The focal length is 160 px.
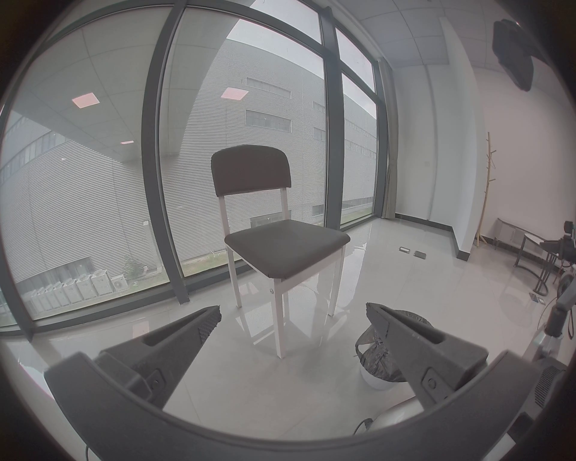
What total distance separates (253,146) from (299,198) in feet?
2.633

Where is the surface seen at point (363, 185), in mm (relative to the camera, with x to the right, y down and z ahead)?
(1120, -673, 2098)

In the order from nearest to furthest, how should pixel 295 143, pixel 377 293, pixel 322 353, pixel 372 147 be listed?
1. pixel 322 353
2. pixel 377 293
3. pixel 295 143
4. pixel 372 147

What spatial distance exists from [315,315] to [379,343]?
1.421ft

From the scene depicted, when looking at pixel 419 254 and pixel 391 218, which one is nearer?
pixel 419 254

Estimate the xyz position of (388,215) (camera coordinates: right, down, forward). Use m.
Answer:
(1.760, -0.275, 2.410)

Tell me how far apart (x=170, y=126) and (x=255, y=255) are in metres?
0.877

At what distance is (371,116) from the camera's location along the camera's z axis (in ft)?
6.262

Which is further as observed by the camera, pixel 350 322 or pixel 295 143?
pixel 295 143

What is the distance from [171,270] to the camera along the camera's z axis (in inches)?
26.86

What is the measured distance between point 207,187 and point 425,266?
5.919ft

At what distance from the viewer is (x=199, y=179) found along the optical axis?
83.0cm

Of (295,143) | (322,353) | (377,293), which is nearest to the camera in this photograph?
(322,353)

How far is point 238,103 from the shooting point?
821 millimetres

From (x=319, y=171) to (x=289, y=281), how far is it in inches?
51.82

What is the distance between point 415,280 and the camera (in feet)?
2.982

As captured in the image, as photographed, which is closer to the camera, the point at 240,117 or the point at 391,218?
the point at 240,117

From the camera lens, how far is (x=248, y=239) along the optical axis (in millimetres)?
547

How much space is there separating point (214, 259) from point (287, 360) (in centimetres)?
78.1

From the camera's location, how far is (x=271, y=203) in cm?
119.6

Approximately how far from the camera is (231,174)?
1.887 ft

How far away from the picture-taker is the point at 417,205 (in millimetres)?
2208

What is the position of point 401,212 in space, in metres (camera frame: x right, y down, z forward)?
(2.095, -0.356, 2.445)
